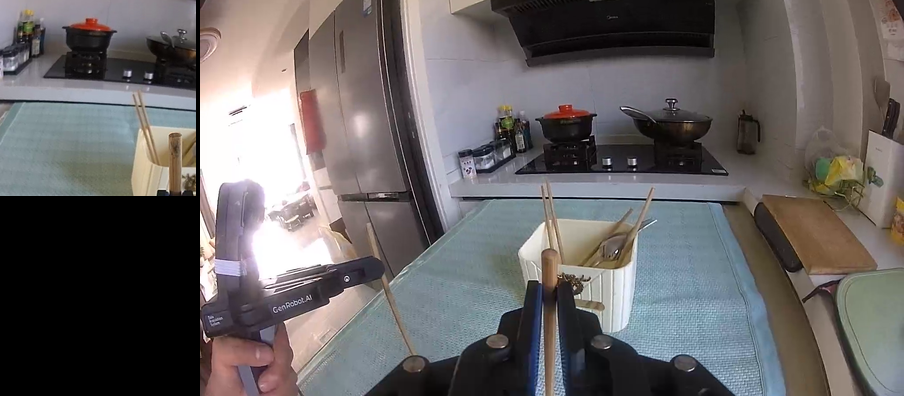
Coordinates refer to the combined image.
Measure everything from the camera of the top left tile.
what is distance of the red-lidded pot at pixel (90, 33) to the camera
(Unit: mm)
Estimated at 940 mm.
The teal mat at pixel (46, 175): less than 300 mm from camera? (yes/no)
No.
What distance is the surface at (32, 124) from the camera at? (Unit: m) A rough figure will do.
About 0.65 m.
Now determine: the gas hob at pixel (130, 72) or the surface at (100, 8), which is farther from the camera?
My answer is the surface at (100, 8).
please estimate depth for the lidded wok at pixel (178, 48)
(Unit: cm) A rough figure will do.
Roughly 90 cm from the viewpoint.
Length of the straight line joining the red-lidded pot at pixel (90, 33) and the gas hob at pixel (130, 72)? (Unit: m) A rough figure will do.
About 0.24 m.
